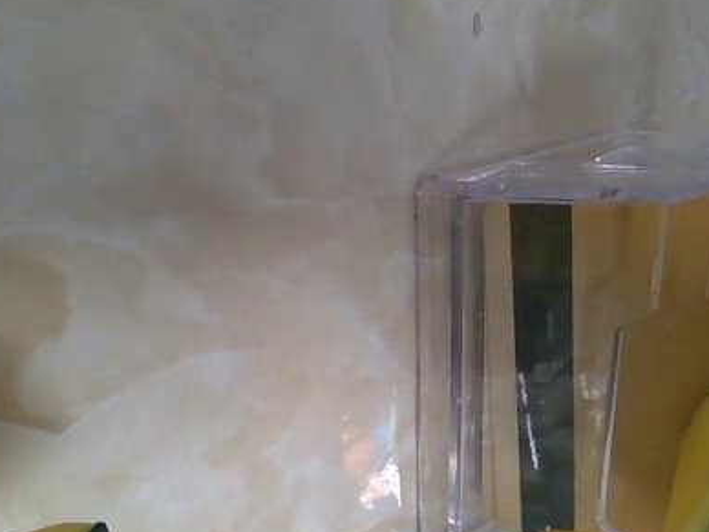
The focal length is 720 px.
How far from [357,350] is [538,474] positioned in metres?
0.058

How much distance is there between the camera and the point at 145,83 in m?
0.107

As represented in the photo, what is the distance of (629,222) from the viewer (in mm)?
149

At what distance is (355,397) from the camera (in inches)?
6.07

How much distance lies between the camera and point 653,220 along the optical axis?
14.8 cm

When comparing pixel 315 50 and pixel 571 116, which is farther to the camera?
pixel 571 116

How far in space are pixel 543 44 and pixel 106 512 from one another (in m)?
0.146

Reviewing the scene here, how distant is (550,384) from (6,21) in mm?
131

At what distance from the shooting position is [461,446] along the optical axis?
0.185 m

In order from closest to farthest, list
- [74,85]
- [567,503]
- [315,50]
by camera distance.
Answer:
[74,85] < [315,50] < [567,503]

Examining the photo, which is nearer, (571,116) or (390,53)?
(390,53)

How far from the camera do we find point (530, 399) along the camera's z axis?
0.170m

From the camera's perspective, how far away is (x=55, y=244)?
10.1 centimetres

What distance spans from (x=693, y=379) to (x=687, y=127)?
13.5 cm

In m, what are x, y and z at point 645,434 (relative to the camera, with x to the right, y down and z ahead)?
(0.064, 0.037, 0.160)

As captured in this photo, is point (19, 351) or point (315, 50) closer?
point (19, 351)

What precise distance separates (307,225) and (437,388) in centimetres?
6.2

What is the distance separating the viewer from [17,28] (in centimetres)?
9.2

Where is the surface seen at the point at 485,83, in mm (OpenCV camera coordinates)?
(30, -42, 168)

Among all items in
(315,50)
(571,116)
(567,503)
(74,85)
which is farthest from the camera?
(571,116)

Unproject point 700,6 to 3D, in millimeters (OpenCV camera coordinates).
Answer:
(115, -86, 248)

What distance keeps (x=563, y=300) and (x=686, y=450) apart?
0.039 metres

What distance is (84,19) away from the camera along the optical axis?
9.9 cm
